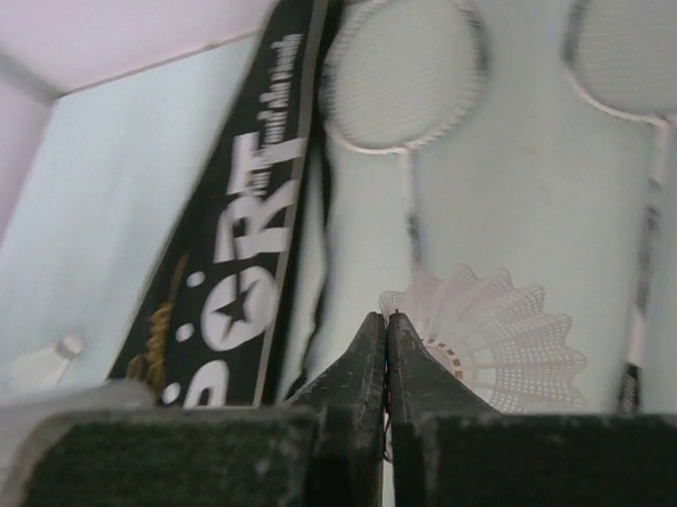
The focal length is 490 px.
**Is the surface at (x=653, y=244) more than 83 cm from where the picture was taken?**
Nope

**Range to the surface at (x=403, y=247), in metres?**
Looks like 0.477 m.

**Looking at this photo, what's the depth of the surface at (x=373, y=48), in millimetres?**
Its depth is about 595 mm.

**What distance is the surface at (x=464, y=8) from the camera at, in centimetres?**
It's roughly 54.7 cm from the lens.

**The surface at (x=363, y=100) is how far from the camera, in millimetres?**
Around 570 mm.

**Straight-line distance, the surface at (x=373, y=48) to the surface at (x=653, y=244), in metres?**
0.393 m or so.

